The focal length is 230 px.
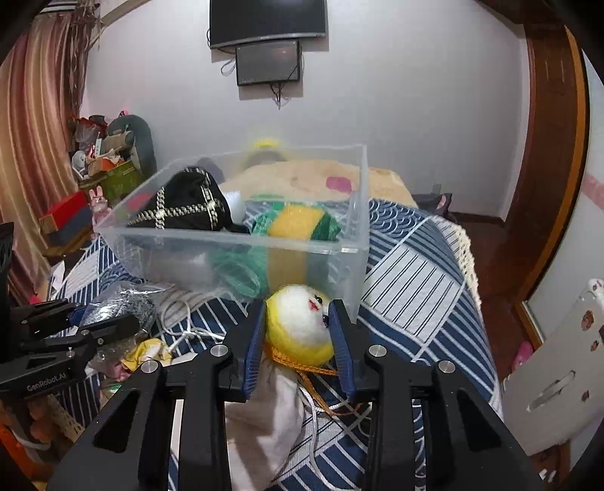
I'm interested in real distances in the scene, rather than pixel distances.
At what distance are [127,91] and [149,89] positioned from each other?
0.791 feet

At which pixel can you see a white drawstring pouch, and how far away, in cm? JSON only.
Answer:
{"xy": [264, 415], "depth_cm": 9.3}

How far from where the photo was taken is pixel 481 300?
3.318 feet

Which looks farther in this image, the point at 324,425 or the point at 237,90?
the point at 237,90

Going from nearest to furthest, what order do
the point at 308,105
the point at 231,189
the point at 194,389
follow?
the point at 194,389
the point at 231,189
the point at 308,105

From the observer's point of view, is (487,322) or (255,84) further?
(255,84)

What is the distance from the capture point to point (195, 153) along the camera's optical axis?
4.877 feet

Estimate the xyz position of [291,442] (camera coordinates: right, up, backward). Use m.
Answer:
(-0.002, -0.098, -0.091)

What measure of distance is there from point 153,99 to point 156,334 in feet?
6.013

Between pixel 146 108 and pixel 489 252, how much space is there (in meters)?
2.798

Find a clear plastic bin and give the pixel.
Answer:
[233, 245]

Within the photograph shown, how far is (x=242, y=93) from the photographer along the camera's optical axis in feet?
4.027

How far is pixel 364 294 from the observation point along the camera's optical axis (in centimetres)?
17.5

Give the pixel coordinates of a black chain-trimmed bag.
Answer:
(180,206)

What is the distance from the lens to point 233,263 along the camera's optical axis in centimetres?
14.6

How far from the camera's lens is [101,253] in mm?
262

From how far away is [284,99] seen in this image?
124.9 cm

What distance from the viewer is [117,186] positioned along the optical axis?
119.9 cm

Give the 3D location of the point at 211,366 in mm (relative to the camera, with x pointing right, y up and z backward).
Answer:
(-28, -38, -67)

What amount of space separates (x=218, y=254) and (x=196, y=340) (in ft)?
0.242
